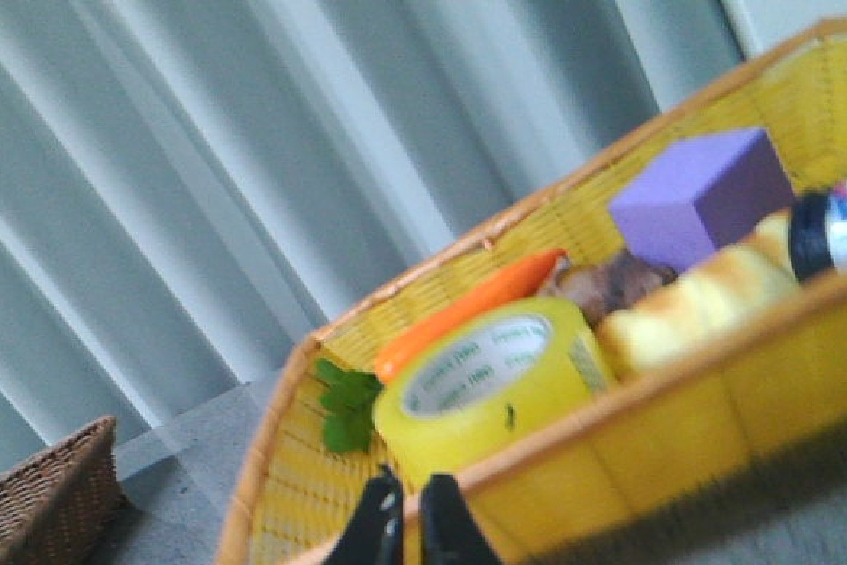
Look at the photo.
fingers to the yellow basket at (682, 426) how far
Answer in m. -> 0.144 metres
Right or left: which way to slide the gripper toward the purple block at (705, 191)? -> Right
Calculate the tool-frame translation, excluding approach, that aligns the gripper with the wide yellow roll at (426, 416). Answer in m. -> Right by 0.013 metres / down by 0.075 metres
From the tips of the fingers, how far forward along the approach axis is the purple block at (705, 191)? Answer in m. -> 0.244 metres
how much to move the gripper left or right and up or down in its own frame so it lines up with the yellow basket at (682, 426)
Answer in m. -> Right by 0.091 metres / down by 0.038 metres
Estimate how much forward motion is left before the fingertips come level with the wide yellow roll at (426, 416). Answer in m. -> 0.183 metres
